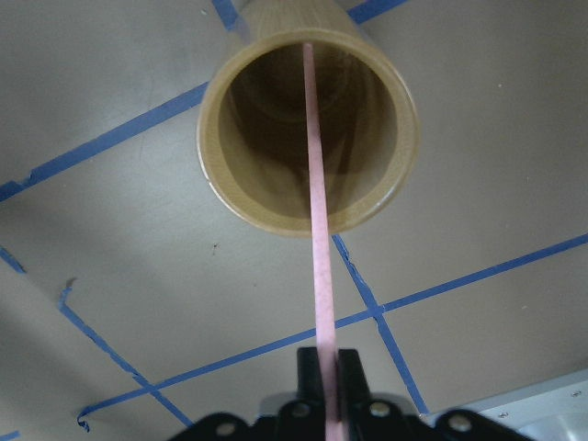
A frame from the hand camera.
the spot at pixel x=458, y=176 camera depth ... 31.5 centimeters
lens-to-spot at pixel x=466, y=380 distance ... 45.7 centimeters
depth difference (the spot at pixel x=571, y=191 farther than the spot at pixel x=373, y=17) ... 7.6 centimeters
